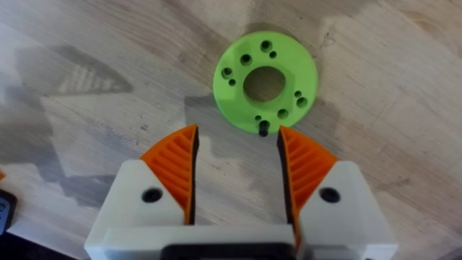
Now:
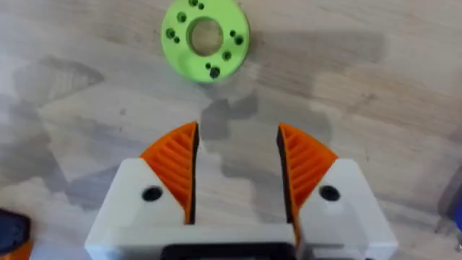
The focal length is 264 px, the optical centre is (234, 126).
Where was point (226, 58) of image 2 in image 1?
[280, 114]
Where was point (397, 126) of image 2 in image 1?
[414, 211]
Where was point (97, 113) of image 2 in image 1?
[114, 121]
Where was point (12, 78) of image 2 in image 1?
[14, 56]
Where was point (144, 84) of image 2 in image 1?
[177, 107]
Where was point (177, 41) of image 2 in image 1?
[232, 83]
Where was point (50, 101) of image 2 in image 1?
[60, 94]
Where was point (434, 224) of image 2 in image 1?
out of view
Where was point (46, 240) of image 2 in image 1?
[33, 219]
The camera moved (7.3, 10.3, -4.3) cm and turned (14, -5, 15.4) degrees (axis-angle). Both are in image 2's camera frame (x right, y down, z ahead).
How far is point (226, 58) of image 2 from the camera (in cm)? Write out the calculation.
In image 1: (280, 114)
Lens distortion: small
With the camera's turn undone = (280, 114) rotated by (-14, 5, -15.4) degrees = (309, 163)
Disparity in y = 163 - 58 = 105 px
Pixels from centre = 163 - 126 = 37 px
Depth = (focal length * move down - pixels from centre * move ahead) / disparity = (264 * 10.3 - 37 * (-4.3)) / 105 = (2719.2 - (-159.1)) / 105 = 2878.3 / 105 = 27.4 cm
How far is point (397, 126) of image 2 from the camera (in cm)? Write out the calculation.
In image 1: (414, 211)
Lens distortion: small
With the camera's turn undone = (414, 211) rotated by (-14, 5, -15.4) degrees = (499, 232)
Disparity in y = 232 - 126 = 106 px
Pixels from centre = 232 - 126 = 106 px
Depth = (focal length * move down - pixels from centre * move ahead) / disparity = (264 * 10.3 - 106 * (-4.3)) / 106 = (2719.2 - (-455.8)) / 106 = 3175 / 106 = 30.0 cm
